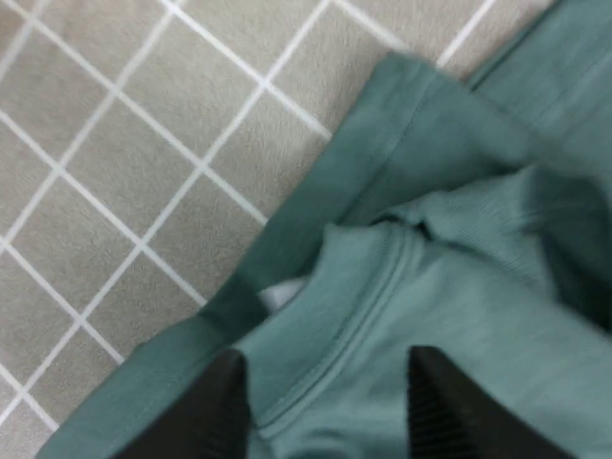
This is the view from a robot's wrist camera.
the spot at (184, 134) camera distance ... 24.9 centimetres
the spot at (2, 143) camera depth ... 27.2 centimetres
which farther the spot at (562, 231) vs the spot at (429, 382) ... the spot at (562, 231)
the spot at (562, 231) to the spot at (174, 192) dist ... 15.3 centimetres
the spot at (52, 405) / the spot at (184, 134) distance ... 13.1 centimetres
